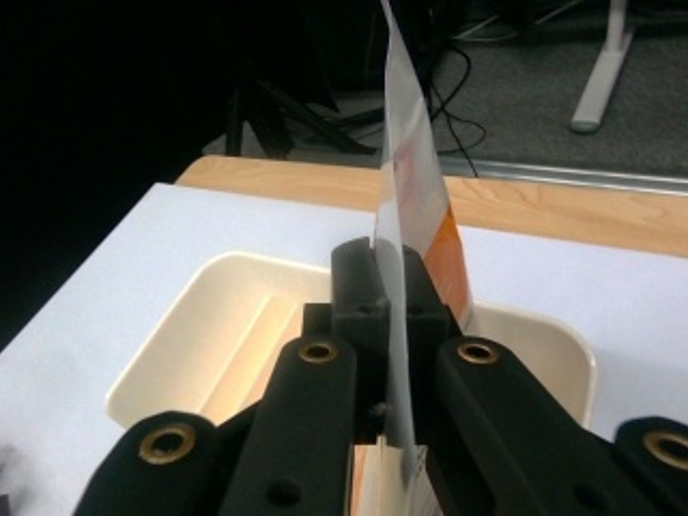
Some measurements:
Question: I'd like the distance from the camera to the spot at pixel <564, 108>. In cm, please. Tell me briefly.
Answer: The spot at pixel <564, 108> appears at a camera distance of 136.3 cm.

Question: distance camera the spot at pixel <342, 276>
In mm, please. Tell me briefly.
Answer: The z-distance from the camera to the spot at pixel <342, 276> is 98 mm.

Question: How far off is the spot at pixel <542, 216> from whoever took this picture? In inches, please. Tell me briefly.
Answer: Relative to the camera, the spot at pixel <542, 216> sits at a depth of 15.6 in.

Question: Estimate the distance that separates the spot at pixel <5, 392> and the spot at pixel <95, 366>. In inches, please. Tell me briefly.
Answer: Straight-line distance, the spot at pixel <5, 392> to the spot at pixel <95, 366>: 4.0 in.

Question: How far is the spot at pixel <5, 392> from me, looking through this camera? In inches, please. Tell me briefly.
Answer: The camera is separated from the spot at pixel <5, 392> by 16.8 in.

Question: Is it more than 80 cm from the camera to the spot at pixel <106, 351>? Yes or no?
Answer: no

